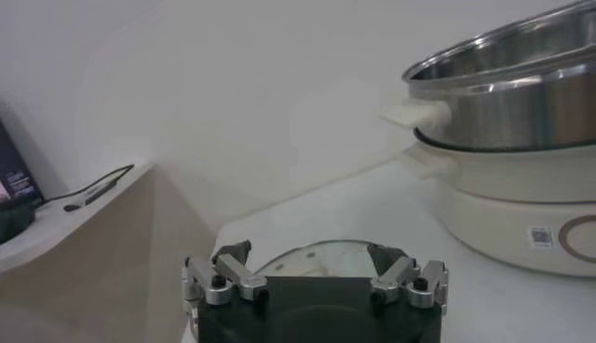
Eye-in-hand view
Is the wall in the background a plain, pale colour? Yes, it's plain and pale.
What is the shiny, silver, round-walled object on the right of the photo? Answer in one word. Pot
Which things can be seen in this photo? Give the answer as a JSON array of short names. ["metal pot", "cream-coloured appliance base", "round clear-looking object with a rim", "white tabletop", "white shelf", "black cable", "dark screen", "gripper", "wall"]
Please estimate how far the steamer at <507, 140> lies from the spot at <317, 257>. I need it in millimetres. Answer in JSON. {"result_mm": 299}
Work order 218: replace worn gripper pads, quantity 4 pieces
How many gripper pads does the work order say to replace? The work order says to replace 4 pieces.
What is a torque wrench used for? A torque wrench is used to tighten a bolt or nut to a set amount of torque.
